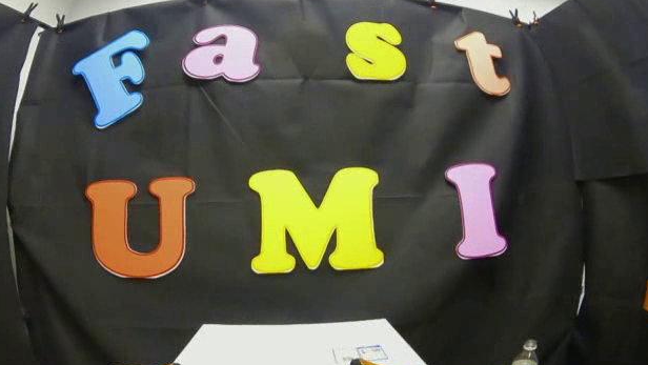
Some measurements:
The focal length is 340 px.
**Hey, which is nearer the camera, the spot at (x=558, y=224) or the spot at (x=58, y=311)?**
The spot at (x=58, y=311)

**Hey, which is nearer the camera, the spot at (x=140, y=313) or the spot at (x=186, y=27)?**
The spot at (x=140, y=313)

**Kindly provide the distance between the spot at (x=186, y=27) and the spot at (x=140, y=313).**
37.3 inches

